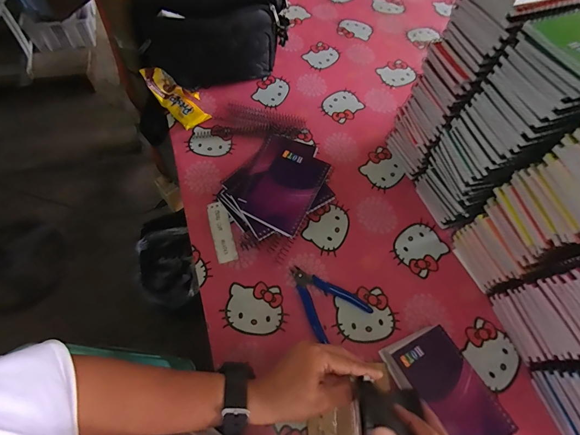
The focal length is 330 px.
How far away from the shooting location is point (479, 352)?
0.459m

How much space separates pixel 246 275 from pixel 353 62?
53.6 cm

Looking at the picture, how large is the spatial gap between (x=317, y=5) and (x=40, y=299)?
1.427m

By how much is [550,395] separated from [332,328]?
0.266 m

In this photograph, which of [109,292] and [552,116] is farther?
[109,292]

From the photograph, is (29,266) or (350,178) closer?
(350,178)

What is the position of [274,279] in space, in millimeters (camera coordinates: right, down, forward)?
(-24, 92, 481)

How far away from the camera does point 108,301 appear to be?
1.110 m

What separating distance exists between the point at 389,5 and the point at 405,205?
23.15 inches

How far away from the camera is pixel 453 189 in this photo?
48.0 cm

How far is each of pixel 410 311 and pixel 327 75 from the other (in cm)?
49.9

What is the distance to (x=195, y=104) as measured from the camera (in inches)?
24.16

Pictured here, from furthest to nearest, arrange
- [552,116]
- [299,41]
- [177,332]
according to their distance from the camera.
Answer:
[177,332], [299,41], [552,116]

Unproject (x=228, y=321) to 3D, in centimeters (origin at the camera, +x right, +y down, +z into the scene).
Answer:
(-8.8, 14.5, 45.1)

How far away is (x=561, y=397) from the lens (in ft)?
1.357

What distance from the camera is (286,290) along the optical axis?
47.7cm

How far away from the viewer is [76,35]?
1.708m

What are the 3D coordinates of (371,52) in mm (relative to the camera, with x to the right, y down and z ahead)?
(179, -369, 751)

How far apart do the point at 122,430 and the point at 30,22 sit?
6.910 feet

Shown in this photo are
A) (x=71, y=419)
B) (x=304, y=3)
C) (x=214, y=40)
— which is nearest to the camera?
(x=71, y=419)

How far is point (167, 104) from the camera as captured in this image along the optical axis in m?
0.612

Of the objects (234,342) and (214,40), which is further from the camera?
(214,40)

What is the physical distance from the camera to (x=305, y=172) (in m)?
0.482
